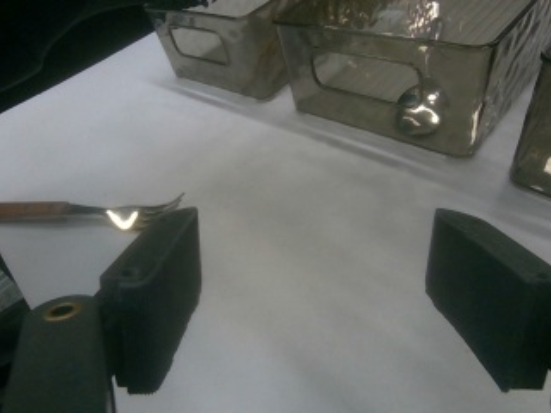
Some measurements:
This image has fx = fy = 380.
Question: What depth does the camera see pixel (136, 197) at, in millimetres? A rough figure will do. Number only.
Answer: 291

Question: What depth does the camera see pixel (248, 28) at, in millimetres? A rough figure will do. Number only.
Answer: 294

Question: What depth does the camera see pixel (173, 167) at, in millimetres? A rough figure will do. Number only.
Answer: 306

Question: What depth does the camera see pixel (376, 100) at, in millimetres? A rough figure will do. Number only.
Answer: 251

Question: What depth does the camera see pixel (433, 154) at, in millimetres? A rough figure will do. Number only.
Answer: 249

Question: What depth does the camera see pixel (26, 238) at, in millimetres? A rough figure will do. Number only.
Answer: 286

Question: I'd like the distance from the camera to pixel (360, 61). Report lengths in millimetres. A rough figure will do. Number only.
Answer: 249

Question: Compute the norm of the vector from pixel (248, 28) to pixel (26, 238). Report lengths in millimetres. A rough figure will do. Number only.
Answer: 236

